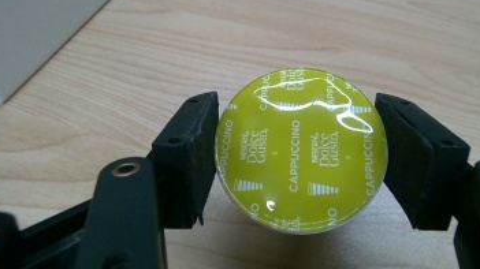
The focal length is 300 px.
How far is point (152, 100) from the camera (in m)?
0.157
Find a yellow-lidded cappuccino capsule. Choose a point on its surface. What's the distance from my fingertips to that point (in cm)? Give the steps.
Where the fingertips would meet: at (294, 127), depth ≈ 11.2 cm
Yellow-lidded cappuccino capsule: at (301, 141), depth ≈ 8.7 cm
Forward = object depth - fingertip depth = 8.7 - 11.2 = -2.5 cm
Right of the fingertips ≈ 0.0 cm
Down from the fingertips ≈ 0.2 cm
Straight-line distance = √(forward² + right² + down²) = √((-2.5)² + 0.0² + 0.2²) = 2.5 cm
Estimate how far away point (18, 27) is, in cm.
14.8
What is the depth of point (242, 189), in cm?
8.5
